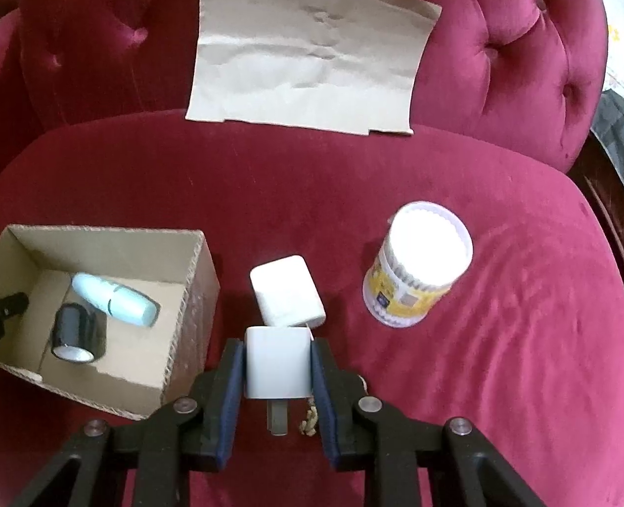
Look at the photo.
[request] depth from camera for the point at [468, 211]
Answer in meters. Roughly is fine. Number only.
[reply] 0.30
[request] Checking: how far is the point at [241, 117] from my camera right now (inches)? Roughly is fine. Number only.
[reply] 14
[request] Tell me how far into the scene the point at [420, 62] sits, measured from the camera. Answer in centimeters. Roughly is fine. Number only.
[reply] 34
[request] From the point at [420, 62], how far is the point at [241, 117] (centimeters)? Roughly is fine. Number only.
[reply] 26
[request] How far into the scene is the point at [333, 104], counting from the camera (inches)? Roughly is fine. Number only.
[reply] 14
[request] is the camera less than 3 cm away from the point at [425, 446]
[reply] no
